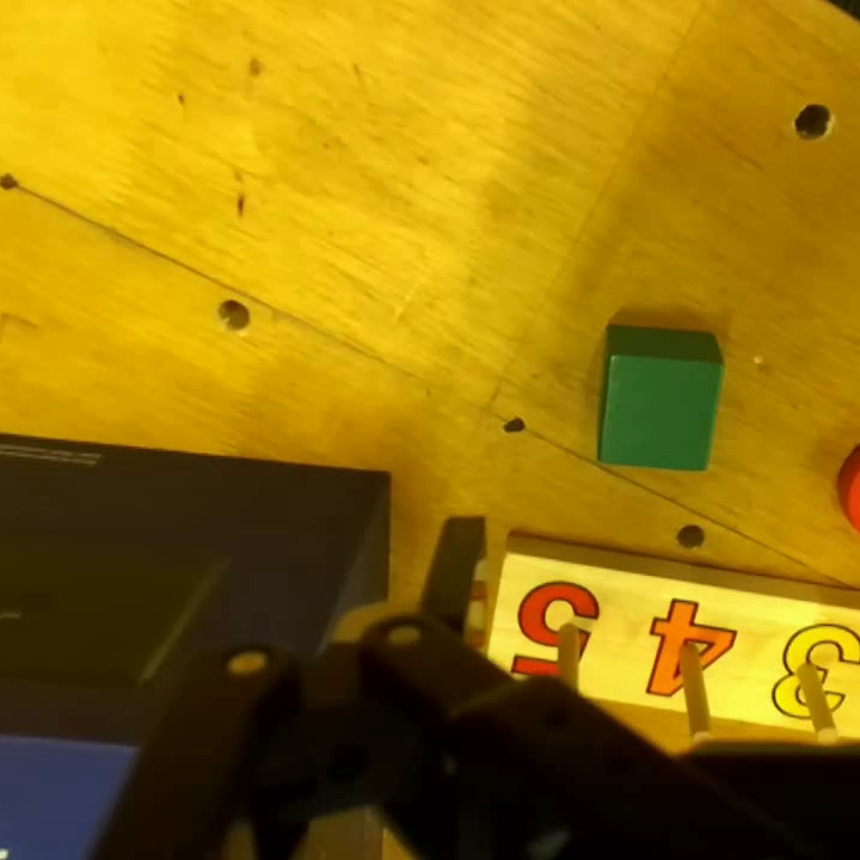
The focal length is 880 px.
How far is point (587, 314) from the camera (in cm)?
25.6
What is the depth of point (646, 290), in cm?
25.2
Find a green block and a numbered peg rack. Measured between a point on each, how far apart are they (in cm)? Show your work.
Green block: at (662, 401), depth ~ 24.0 cm
Numbered peg rack: at (753, 668), depth ~ 29.5 cm
Gap across the image ~ 9.5 cm
Depth gap = 29.5 - 24.0 = 5.5 cm
Total distance = sqrt(gap across the image**2 + depth gap**2) = sqrt(9.5**2 + 5.5**2) = 11.0 cm
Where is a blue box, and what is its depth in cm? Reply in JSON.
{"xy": [29, 646], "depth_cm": 19.3}
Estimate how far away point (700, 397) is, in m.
0.240
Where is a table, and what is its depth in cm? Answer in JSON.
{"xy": [366, 157], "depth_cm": 24.0}
